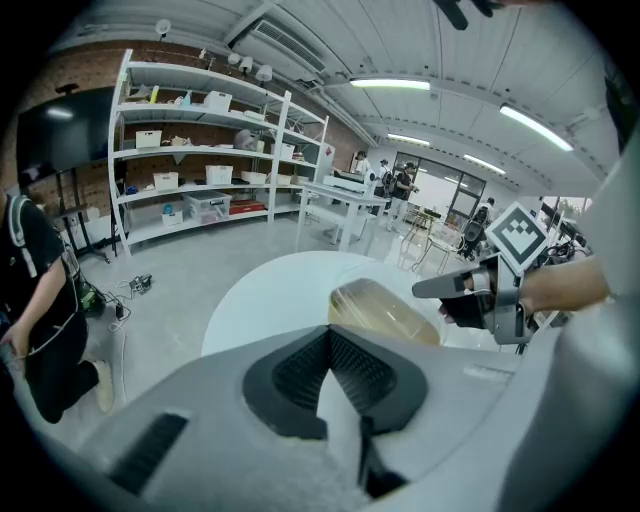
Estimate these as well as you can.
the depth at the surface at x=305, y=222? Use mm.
About 2670 mm

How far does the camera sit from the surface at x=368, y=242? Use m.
About 1.794 m

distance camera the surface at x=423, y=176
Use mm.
About 4628 mm

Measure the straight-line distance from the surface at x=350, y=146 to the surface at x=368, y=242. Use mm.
About 4158 mm

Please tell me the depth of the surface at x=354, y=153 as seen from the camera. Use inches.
About 181.6 in

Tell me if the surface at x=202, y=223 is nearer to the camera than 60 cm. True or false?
False

